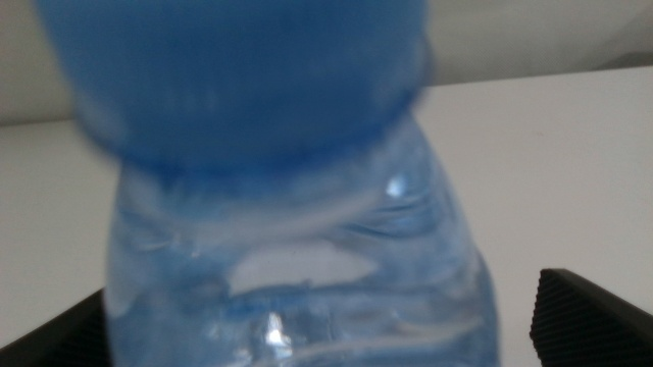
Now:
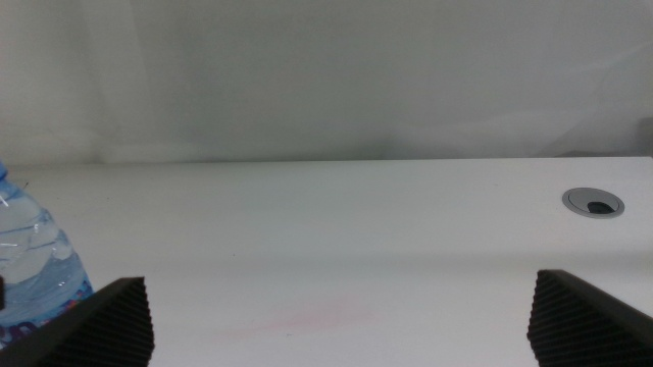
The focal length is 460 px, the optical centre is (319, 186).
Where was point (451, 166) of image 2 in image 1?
[442, 99]
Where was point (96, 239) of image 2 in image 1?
out of view
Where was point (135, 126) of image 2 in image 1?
out of view
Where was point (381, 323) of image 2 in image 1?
out of view
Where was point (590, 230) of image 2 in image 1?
out of view
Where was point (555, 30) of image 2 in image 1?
out of view
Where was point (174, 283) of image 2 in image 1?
out of view
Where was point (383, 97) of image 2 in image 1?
out of view
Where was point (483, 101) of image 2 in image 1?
out of view
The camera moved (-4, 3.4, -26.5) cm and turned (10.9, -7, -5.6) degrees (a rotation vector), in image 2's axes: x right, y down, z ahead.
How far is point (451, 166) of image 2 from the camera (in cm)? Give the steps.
Match in image 1: (442, 99)
Lens distortion: small
With the camera's turn undone = (442, 99) rotated by (-10.9, 7, 5.6) degrees = (506, 201)
Disparity in x = 506 − 451 = 55 px
Pixels from centre = 506 − 319 = 187 px
Depth = (focal length × move right − pixels from centre × move ahead) ÷ disparity = (460 × (-4) − 187 × (-26.5)) ÷ 55 = (-1840 − (-4955.5)) ÷ 55 = 3115.5 ÷ 55 = 56.6 cm
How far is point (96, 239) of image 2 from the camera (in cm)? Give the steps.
Match in image 1: out of view, so can't triangulate
Estimated depth ≈ 47.8 cm
